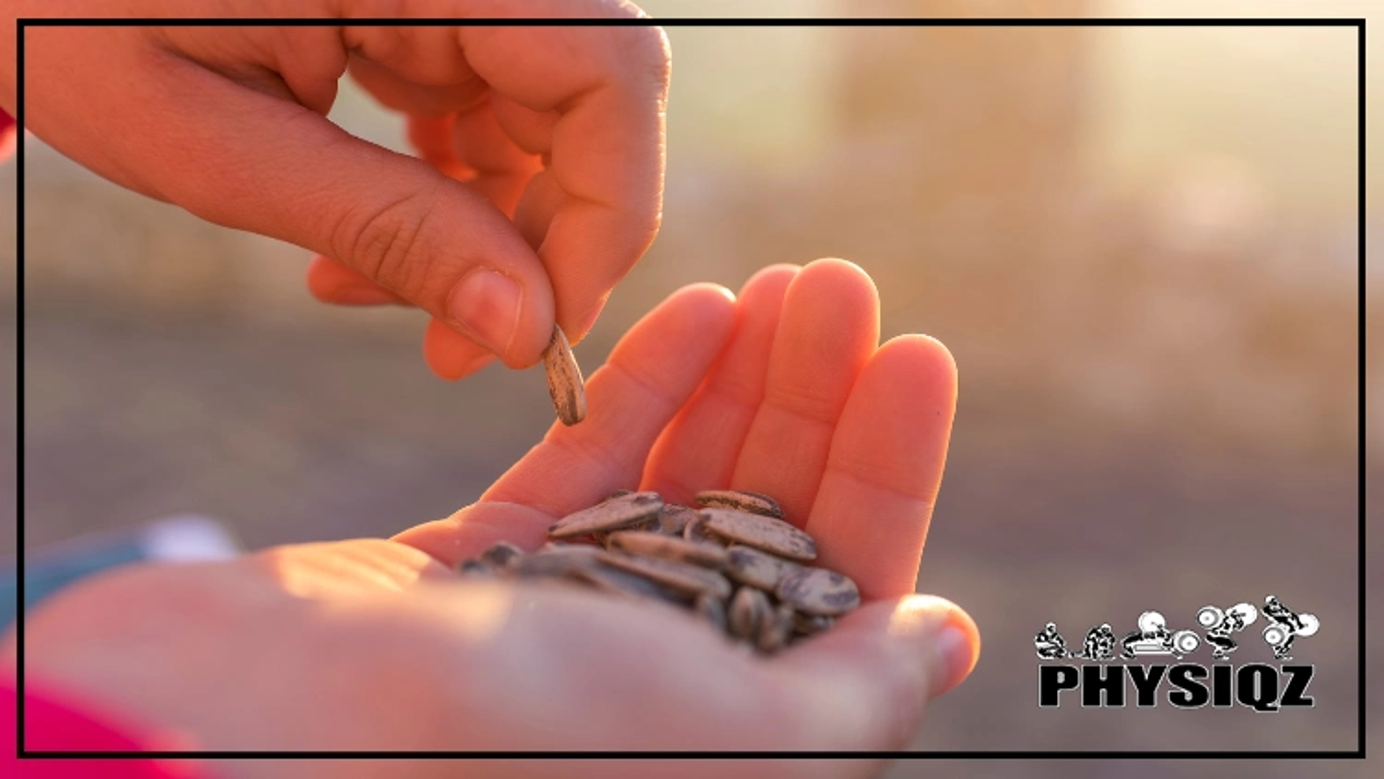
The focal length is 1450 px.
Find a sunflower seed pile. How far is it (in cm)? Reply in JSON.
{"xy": [692, 563], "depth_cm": 25.3}
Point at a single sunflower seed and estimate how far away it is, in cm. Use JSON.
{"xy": [672, 575], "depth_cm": 24.5}
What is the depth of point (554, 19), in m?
0.261
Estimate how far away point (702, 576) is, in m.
0.247
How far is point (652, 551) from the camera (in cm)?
25.3
